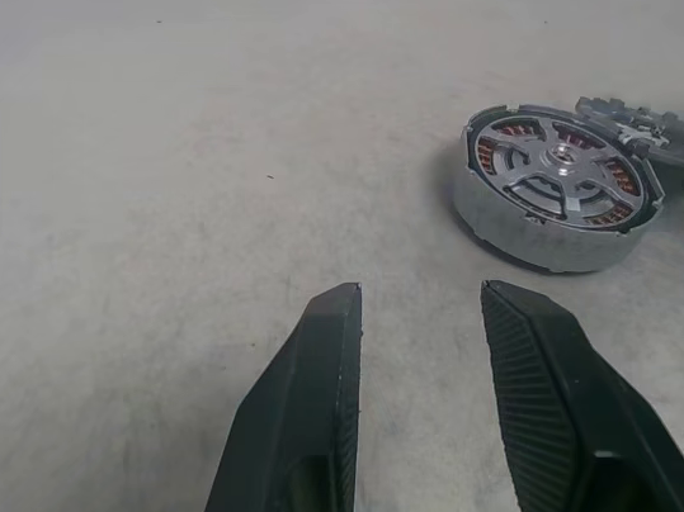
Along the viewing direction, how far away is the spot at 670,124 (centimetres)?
Somewhere near 22.8 cm.
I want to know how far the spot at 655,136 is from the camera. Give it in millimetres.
About 221 mm from the camera.
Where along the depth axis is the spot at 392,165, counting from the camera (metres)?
Looks like 0.222 m.
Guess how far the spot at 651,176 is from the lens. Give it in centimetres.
20.2 cm from the camera.
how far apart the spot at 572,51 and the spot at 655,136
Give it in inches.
The distance is about 5.9 in.
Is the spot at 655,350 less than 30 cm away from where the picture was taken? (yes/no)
yes
